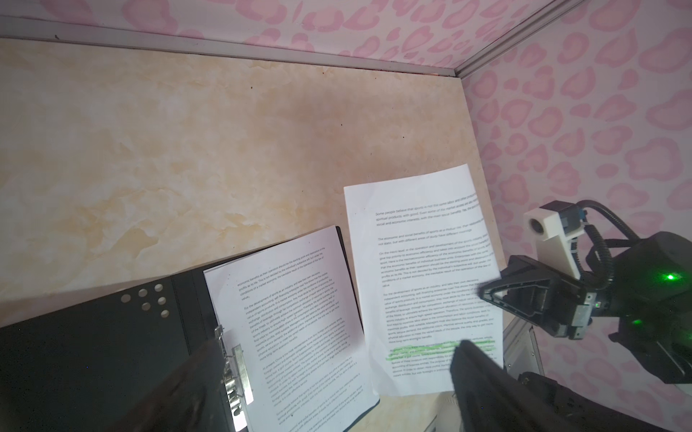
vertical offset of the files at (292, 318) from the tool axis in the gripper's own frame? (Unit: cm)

Go 20.6 cm down.

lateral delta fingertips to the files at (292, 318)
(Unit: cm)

It's 6.5 cm to the left.

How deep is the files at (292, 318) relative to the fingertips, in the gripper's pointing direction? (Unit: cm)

The files at (292, 318): 20.3 cm.

